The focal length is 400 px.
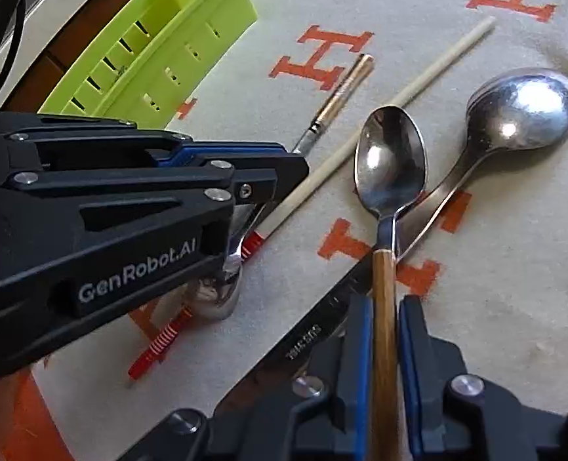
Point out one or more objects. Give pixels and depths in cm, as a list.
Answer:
- wood-handled spoon (390, 159): 14.5 cm

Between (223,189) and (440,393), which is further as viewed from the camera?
(223,189)

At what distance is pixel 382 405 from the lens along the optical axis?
10.2cm

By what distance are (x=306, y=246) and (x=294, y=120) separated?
2.63 inches

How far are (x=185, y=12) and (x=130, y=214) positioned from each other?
17.4cm

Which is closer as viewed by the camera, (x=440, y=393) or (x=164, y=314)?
(x=440, y=393)

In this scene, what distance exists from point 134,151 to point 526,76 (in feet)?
0.518

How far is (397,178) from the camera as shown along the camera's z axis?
0.142 meters

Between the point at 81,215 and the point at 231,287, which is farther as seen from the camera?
the point at 231,287

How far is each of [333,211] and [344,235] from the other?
1.2 cm

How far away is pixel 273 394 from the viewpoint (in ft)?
0.269

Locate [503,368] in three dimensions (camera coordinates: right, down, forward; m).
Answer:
(0.064, 0.044, 0.104)

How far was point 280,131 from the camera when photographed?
0.619 ft

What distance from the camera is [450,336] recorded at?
11.6 cm

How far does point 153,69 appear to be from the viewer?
0.214 metres

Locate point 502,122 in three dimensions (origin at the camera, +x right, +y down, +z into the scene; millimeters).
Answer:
(78, -39, 126)

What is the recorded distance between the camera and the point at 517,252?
0.115 meters

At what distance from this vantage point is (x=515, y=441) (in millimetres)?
56
